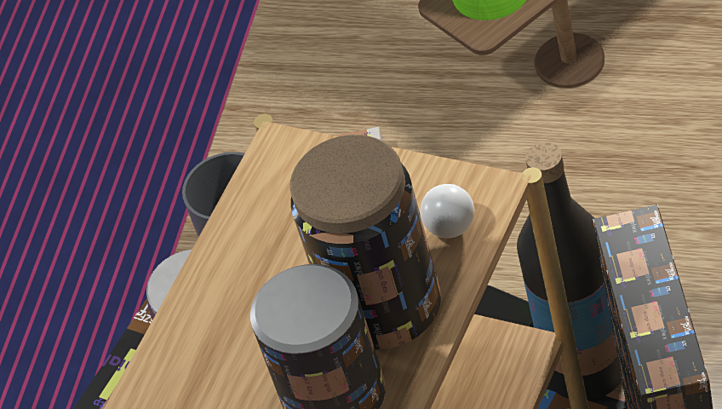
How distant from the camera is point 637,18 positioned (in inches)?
93.39

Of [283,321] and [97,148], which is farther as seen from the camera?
[97,148]

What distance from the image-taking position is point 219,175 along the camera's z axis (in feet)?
7.341

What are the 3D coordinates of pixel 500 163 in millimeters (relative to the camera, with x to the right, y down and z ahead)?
(139, -41, 2283)

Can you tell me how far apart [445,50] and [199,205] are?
33.3 cm

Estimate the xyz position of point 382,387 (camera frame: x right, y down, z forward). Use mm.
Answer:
(15, 127, 1601)

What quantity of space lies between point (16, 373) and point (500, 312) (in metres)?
1.114

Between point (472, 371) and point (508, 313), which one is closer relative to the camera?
point (472, 371)

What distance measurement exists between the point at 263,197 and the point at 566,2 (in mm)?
628

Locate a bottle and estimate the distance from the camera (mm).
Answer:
(575, 279), 1947 mm

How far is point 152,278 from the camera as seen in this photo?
214.3 cm

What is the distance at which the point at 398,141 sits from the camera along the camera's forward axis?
2.327m

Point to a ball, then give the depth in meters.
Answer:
(447, 210), 1.661 meters

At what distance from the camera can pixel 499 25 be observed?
7.138 feet

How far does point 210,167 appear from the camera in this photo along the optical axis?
7.299 ft

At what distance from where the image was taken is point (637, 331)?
1799 millimetres

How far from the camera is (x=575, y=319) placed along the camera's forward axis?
1.989 meters

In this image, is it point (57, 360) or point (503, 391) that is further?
point (57, 360)

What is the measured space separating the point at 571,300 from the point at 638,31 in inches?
18.99
